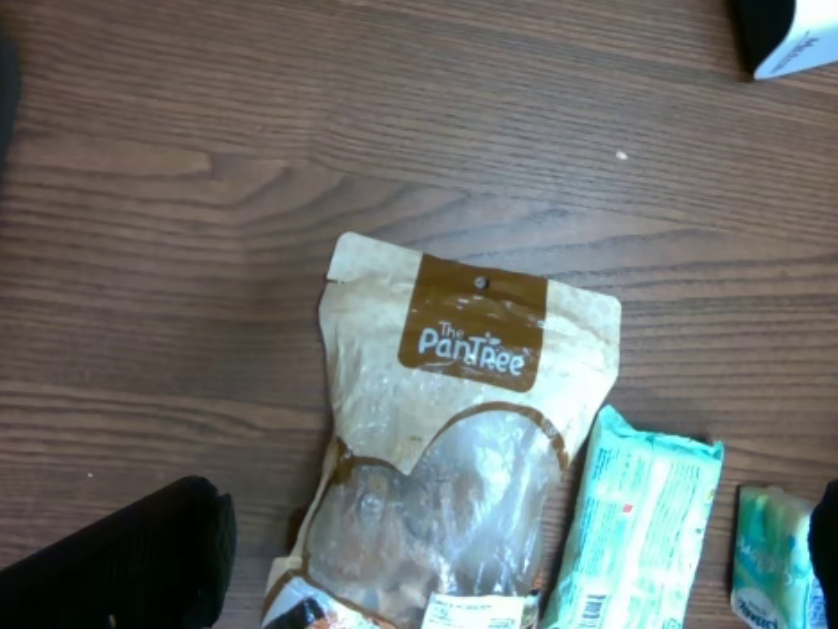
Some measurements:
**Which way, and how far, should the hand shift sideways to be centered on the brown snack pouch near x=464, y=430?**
0.019 m left

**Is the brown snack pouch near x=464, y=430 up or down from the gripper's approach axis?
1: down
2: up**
1

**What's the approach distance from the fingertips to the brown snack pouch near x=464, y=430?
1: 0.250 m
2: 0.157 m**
2

